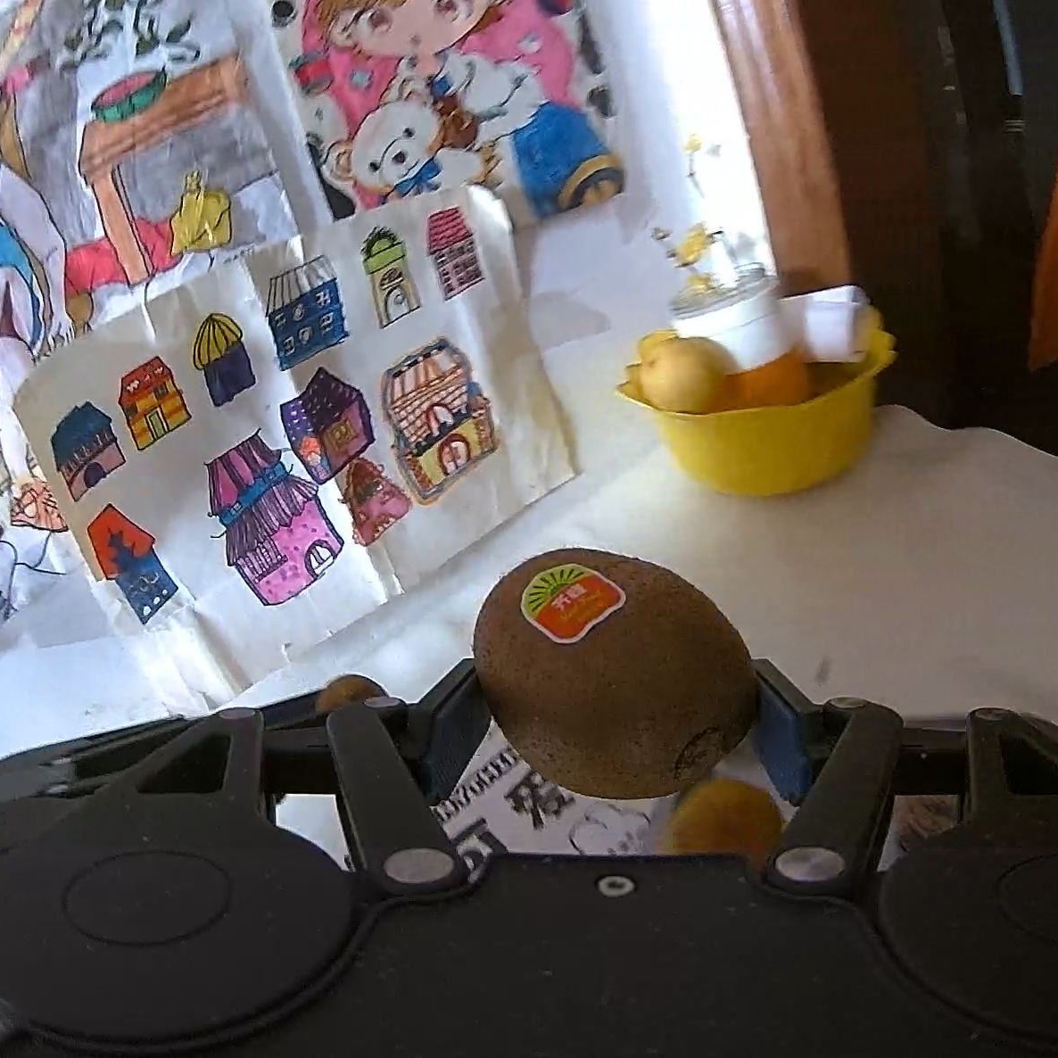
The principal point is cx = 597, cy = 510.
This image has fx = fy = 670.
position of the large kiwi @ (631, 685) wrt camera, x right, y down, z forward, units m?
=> [0.003, 0.029, 0.108]
